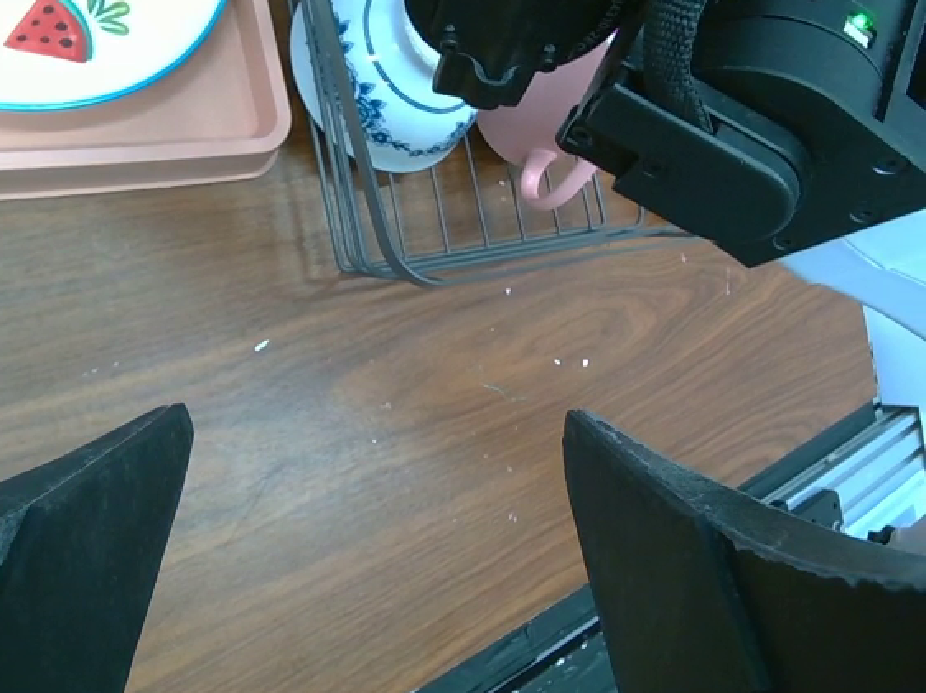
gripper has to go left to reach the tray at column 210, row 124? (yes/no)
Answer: Yes
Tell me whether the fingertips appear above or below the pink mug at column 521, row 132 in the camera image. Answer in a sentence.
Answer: In the camera image, the fingertips are below the pink mug at column 521, row 132.
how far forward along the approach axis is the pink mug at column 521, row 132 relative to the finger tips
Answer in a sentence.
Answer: It's 25.2 cm.
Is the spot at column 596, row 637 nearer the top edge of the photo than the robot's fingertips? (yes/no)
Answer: No.
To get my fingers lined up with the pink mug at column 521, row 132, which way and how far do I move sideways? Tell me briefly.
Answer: Just about 7.6 cm right.
